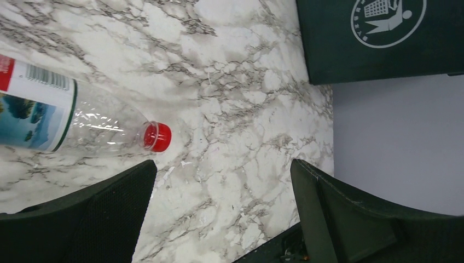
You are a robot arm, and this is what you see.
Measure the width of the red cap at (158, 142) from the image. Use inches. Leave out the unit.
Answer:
1.1
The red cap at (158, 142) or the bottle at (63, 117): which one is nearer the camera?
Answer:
bottle
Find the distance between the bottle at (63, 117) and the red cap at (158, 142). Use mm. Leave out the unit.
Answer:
94
